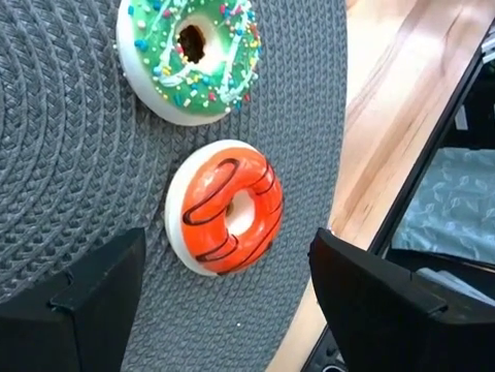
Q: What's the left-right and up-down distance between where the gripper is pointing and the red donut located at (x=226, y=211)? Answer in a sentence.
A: For a straight-on approach to the red donut located at (x=226, y=211), shift the end effector 0.2 cm left and 0.8 cm up.
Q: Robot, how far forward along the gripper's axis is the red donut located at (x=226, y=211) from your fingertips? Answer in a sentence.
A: The remaining forward travel before the fingers are even with the red donut located at (x=226, y=211) is 1.1 cm.
